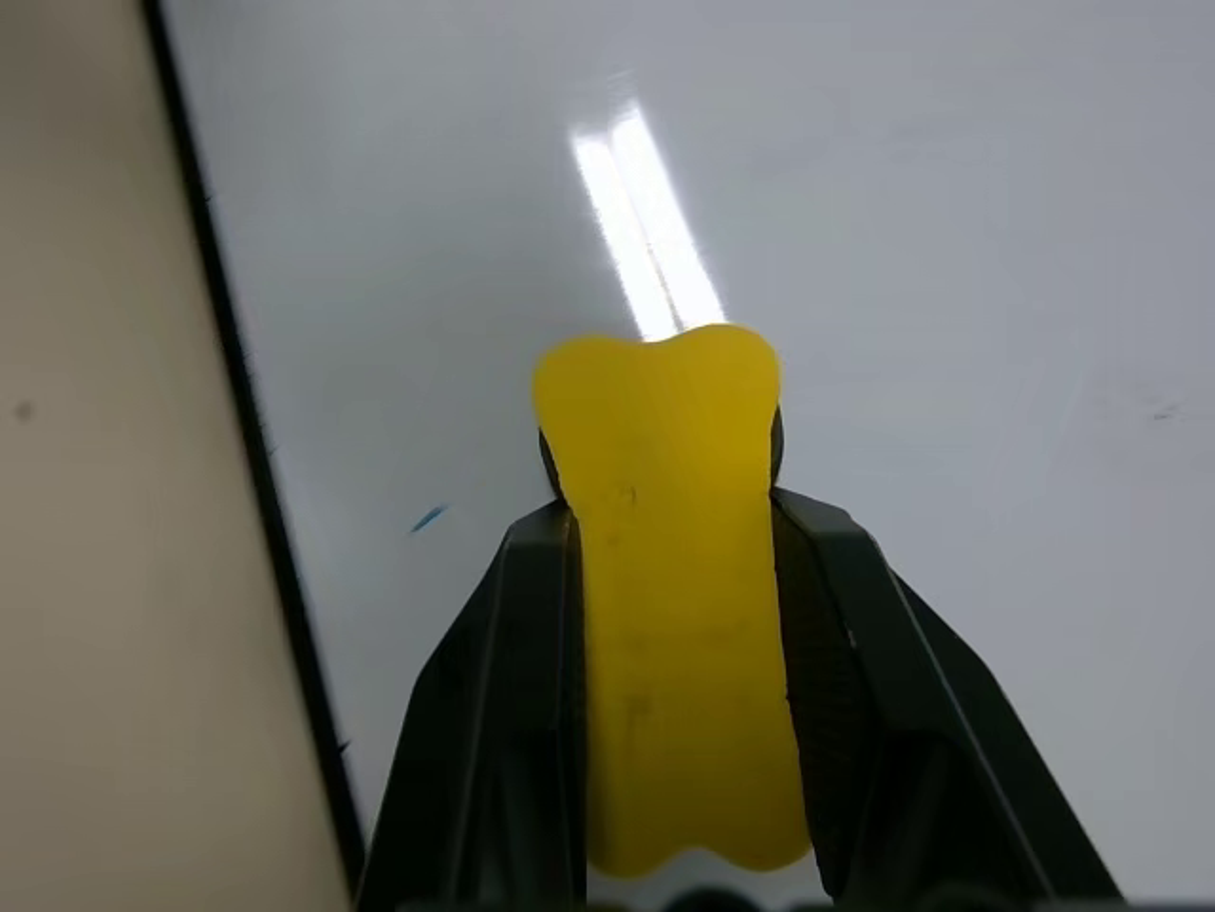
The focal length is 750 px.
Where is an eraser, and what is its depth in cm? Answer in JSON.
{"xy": [671, 569], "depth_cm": 8.9}
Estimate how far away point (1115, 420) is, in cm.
12.6
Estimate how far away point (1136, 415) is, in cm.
12.6
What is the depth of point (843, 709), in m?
0.067
